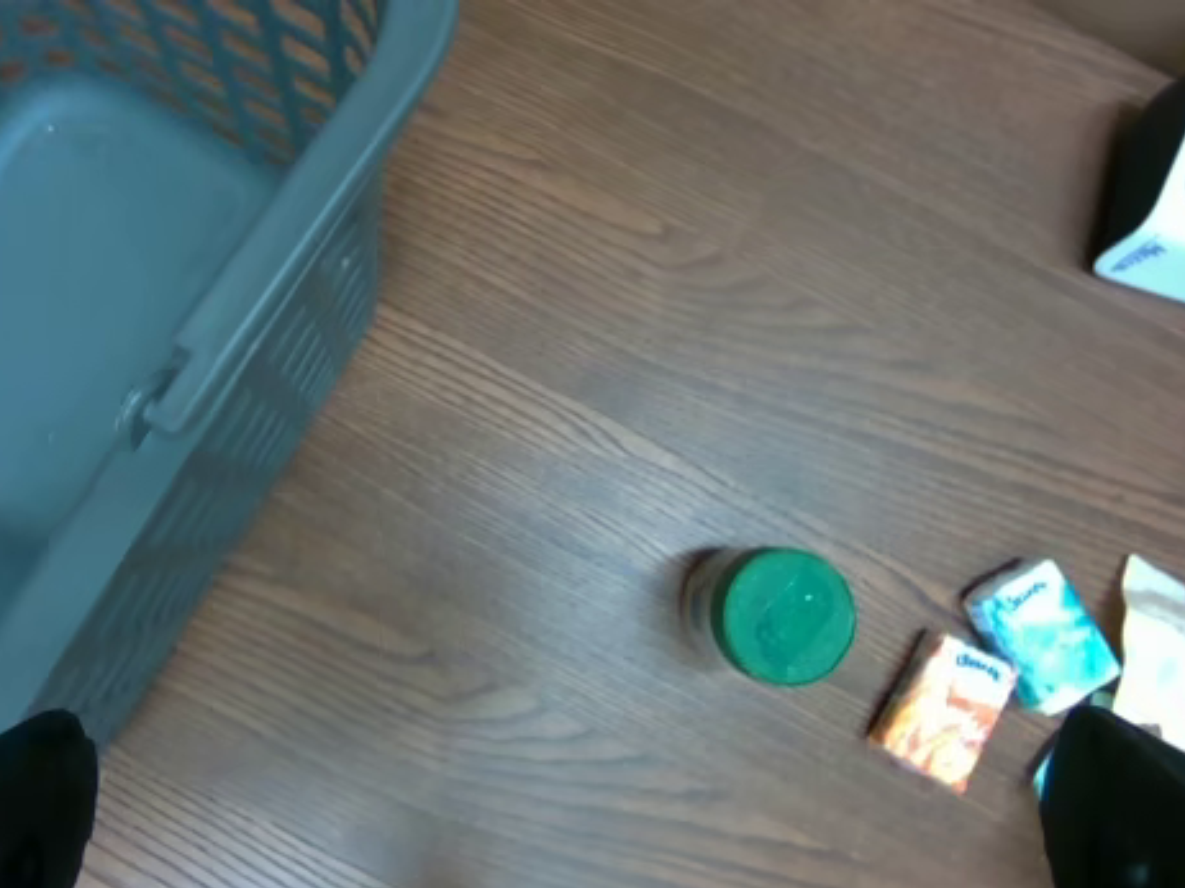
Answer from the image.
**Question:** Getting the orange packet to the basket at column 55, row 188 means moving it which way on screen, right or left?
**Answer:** Left

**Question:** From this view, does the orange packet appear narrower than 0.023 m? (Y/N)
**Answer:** N

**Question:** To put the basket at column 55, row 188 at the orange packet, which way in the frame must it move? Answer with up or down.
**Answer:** Down

